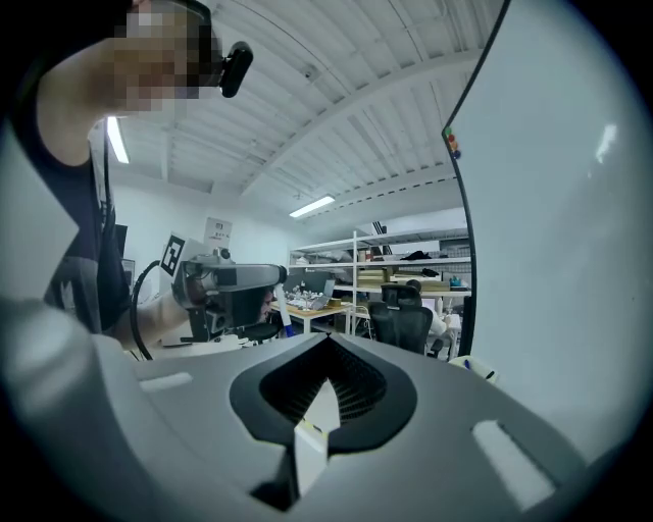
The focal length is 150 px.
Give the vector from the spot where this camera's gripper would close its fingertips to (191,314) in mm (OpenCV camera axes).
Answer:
(-168, 17, 49)

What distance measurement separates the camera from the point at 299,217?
4.008 metres

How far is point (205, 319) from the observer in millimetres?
161

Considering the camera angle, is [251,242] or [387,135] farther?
[251,242]

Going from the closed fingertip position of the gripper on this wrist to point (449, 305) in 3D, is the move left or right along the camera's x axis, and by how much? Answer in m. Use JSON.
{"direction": "right", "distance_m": 1.420}

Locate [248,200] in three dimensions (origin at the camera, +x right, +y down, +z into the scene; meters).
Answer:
(-1.644, -1.252, 2.913)

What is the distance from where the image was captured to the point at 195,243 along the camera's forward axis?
0.170 metres

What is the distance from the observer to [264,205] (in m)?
3.214

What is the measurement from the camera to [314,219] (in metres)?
4.030

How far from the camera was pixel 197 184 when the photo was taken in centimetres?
228.6

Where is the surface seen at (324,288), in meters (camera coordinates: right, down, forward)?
(-0.035, 0.421, 2.311)

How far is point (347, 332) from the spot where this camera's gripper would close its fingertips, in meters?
2.529

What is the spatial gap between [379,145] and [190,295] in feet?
7.564

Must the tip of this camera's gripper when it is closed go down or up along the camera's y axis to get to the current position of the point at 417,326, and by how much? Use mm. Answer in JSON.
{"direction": "down", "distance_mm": 410}

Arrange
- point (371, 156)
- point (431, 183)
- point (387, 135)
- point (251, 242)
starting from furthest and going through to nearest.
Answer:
point (251, 242) → point (431, 183) → point (371, 156) → point (387, 135)

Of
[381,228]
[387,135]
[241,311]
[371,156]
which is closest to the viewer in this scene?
[241,311]

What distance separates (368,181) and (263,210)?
2.252 metres

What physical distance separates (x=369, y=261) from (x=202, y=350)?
2948 millimetres

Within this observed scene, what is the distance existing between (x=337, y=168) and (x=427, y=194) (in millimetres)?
1633

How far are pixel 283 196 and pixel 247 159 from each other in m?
1.149

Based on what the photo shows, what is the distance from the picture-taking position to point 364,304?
95.28 inches

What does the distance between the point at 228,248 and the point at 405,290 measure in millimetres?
2887

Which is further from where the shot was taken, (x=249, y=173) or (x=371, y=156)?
(x=249, y=173)

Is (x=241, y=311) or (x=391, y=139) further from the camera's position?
(x=391, y=139)

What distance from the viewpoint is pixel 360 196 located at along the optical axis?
2746mm

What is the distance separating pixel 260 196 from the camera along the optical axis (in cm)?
301.0

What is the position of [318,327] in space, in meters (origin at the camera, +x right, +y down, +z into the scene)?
(-0.162, 1.299, 2.830)
